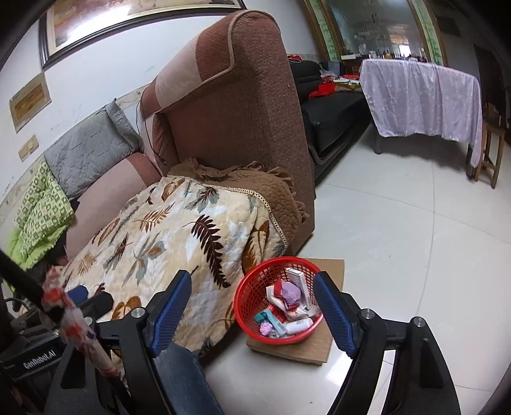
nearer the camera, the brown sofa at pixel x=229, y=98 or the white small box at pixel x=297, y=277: white small box
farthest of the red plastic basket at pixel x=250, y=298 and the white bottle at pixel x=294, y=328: red plastic basket
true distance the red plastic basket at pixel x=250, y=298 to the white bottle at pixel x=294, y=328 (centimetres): 13
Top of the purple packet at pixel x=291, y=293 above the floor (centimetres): 28
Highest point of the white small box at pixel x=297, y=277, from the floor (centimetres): 30
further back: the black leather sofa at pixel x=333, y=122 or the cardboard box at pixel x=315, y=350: black leather sofa
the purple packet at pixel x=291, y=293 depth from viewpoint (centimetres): 42
